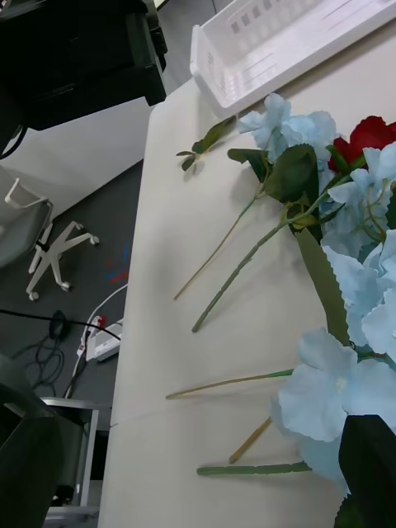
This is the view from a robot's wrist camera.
> If the red flower located at 371,130 were nudged slightly leftward in the image, would it get farther sideways from the pale-blue flower located at 274,130?
no
> If you cropped rows off the bottom of the photo one at a time, which of the big green leaf located at 317,262 or the red flower located at 371,130 would disappear first?
the big green leaf
> If this photo were printed and then turned round through a full circle, which side would the pale-blue flower located at 274,130 be on, left or right?
right
> If the only one of the big green leaf located at 317,262 and the red flower located at 371,130 left unmoved is the one nearest the lens, is the big green leaf located at 317,262 left unmoved?
yes
